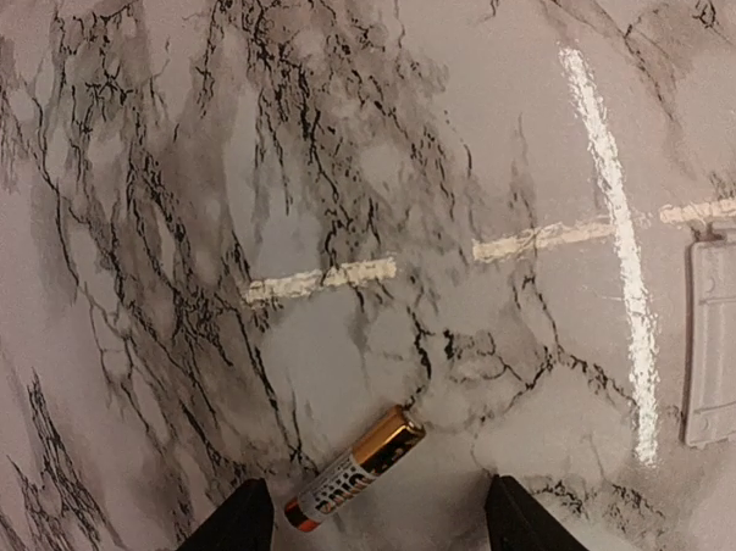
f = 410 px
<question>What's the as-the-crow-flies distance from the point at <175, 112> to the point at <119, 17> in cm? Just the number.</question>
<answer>5.8</answer>
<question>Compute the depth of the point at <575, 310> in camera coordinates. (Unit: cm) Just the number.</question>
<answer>9.0</answer>
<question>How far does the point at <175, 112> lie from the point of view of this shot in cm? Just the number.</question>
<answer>10.6</answer>
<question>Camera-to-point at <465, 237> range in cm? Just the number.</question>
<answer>9.4</answer>
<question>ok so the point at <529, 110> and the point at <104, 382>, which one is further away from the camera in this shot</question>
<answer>point at <104, 382></answer>
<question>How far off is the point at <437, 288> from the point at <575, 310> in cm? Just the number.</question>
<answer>3.4</answer>
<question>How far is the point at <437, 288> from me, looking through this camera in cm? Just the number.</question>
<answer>9.5</answer>
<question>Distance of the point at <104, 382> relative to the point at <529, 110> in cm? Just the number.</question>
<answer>14.7</answer>
